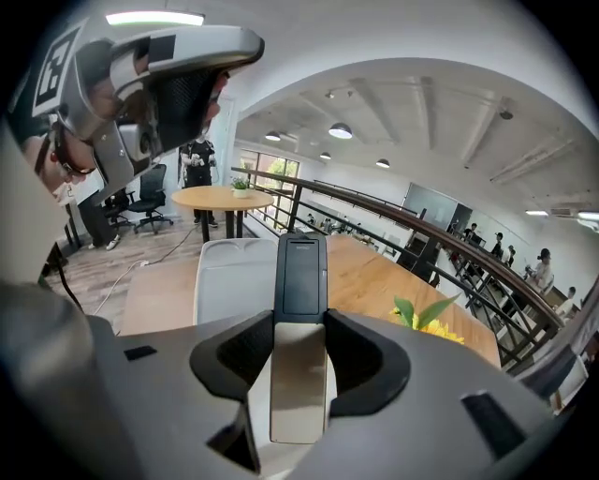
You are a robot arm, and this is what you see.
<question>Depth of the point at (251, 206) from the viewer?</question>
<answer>about 0.99 metres</answer>
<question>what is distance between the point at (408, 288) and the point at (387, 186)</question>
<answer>about 6.00 metres</answer>
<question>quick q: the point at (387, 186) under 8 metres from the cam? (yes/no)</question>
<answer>yes</answer>
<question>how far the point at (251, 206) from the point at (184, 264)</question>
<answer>about 0.72 metres</answer>
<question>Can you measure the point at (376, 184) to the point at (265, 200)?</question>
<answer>about 5.71 metres</answer>
